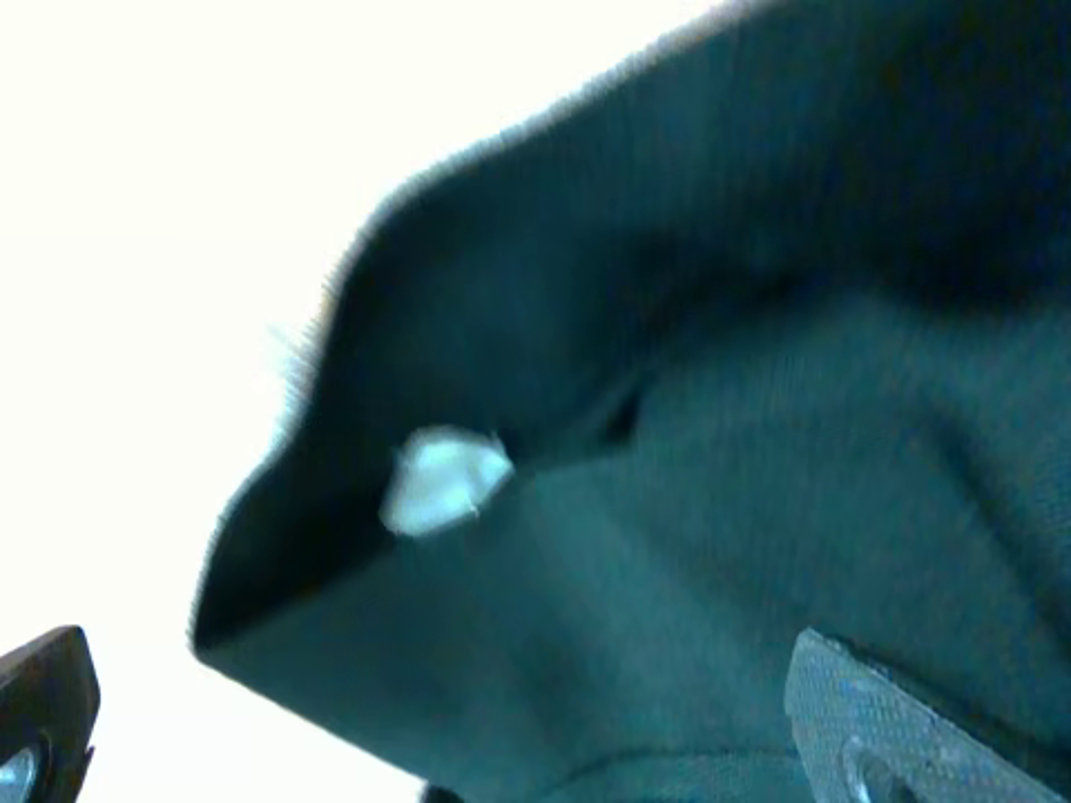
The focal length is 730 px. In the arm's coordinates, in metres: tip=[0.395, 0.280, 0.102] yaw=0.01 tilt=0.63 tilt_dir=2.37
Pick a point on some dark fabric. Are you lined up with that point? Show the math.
Dark fabric: at (757, 447)
Going straight down, the gripper lands at: (632, 544)
Error right in the picture ≈ 0.028 m
Error up in the picture ≈ 0.025 m
Picture right, in the arm's axes = (cos(yaw), sin(yaw)) = (cos(0.01), sin(0.01)) = (1.000, 0.010)
Picture up, in the arm's axes = (-sin(yaw), cos(yaw)) = (-0.010, 1.000)
Move = error right · picture right + error up · picture up = 0.028 · (1.000, 0.010) + 0.025 · (-0.010, 1.000) = (0.028, 0.025) m
Target = tip + move = (0.395, 0.280) + (0.028, 0.025) = (0.423, 0.305) m
Length of the move = √(0.028² + 0.025²) = 0.038 m
Lined up (within 0.02 m)? 0.038 ≥ 0.02, so no
